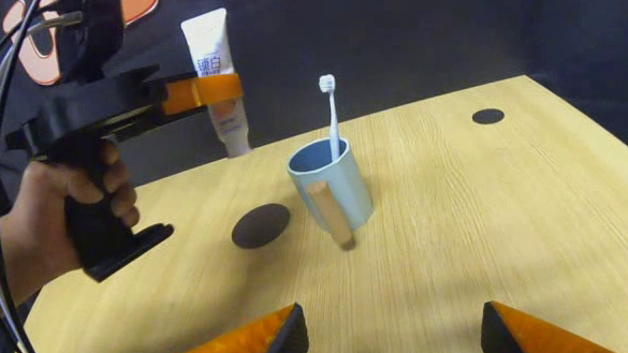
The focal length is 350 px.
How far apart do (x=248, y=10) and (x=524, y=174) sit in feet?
1.669

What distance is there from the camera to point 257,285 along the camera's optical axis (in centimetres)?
37.2

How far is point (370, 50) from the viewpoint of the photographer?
0.560 meters

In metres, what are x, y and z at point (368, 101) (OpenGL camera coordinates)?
(0.100, 0.161, -0.633)

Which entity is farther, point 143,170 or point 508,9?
point 143,170

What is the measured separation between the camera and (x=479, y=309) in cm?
23.9

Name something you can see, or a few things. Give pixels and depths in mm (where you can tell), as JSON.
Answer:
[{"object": "dark round coaster", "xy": [260, 225], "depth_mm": 476}, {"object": "toothpaste tube", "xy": [207, 43]}, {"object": "wooden desktop", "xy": [534, 232], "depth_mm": 276}, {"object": "toothbrush", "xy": [331, 114]}, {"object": "light blue cup", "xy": [332, 184]}]

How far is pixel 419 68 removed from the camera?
1.888 feet

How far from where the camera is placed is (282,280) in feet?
1.197

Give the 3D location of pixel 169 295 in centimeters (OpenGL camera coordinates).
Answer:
(-20.2, -17.8, -41.2)

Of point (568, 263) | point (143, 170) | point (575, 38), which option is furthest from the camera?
point (143, 170)

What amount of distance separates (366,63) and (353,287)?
0.437 m

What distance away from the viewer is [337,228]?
34.5cm

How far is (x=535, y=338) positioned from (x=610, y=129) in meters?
0.706

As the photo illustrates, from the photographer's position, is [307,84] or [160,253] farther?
[307,84]

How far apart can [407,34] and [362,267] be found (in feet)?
1.447

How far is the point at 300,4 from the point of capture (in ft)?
1.663

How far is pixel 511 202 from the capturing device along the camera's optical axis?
322 millimetres
